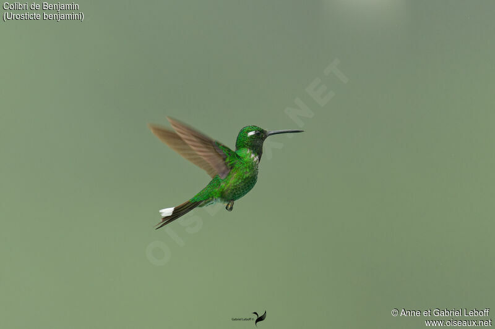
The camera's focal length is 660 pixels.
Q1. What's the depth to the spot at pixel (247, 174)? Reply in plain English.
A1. The distance from the camera to the spot at pixel (247, 174) comes out to 34.0 cm.

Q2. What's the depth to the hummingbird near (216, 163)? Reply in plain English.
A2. The distance from the camera to the hummingbird near (216, 163) comes out to 33.7 cm.

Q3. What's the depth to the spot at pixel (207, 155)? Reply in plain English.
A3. The distance from the camera to the spot at pixel (207, 155) comes out to 33.1 cm.

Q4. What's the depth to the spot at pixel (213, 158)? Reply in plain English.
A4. The distance from the camera to the spot at pixel (213, 158) comes out to 33.4 cm.

